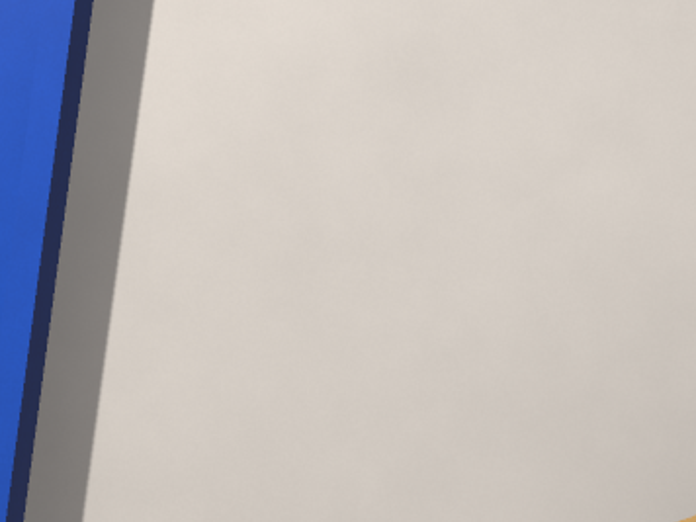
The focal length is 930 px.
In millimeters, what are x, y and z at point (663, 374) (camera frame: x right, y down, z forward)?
(81, 29, 240)

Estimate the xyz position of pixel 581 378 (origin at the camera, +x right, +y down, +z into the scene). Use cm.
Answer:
(6.0, 3.0, 24.0)

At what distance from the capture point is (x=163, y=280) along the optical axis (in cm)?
23.4

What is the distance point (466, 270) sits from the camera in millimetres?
237

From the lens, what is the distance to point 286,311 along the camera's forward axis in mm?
236

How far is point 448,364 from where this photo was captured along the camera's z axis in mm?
238

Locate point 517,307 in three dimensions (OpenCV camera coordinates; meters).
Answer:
(0.043, 0.012, 0.238)

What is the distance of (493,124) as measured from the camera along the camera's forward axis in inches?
9.25

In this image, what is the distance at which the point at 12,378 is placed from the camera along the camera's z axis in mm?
218

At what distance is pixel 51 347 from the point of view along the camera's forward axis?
23.4 cm

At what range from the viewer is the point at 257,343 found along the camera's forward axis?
0.236m

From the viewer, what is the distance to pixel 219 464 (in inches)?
9.35
